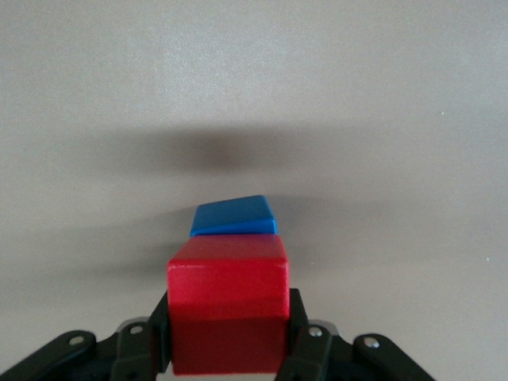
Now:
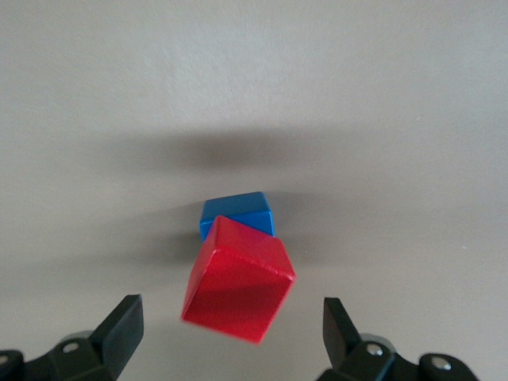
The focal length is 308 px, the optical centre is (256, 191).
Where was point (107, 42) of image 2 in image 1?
[83, 17]
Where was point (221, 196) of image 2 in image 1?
[216, 200]
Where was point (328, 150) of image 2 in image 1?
[339, 148]
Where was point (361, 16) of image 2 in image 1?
out of view
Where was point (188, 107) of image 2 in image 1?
[179, 96]
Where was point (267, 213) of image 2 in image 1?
[271, 221]
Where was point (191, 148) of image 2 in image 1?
[182, 144]
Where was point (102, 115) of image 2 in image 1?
[78, 104]
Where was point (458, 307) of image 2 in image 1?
[479, 324]
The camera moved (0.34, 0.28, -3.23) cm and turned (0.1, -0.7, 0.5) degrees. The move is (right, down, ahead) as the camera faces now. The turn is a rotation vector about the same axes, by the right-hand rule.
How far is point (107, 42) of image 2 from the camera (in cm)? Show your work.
In image 1: (83, 17)
Lens distortion: small
With the camera's turn undone = (83, 17) rotated by (-0.1, 0.7, -0.5) degrees = (87, 20)
Parallax in y = 20 - 42 = -22 px
Pixels from centre = 20 - 191 = -171 px
Depth = (focal length * move down - pixels from centre * move ahead) / parallax = (308 * 0.28 - (-171) * (-3.23)) / (-22) = (86.24 - 552.33) / (-22) = -466.09 / (-22) = 21.2 cm
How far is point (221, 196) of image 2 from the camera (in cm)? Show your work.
In image 1: (216, 200)
Lens distortion: small
With the camera's turn undone = (216, 200) rotated by (-0.1, 0.7, -0.5) degrees = (220, 201)
Parallax in y = 201 - 196 = 5 px, too small to triangulate
Depth ~ 25.2 cm
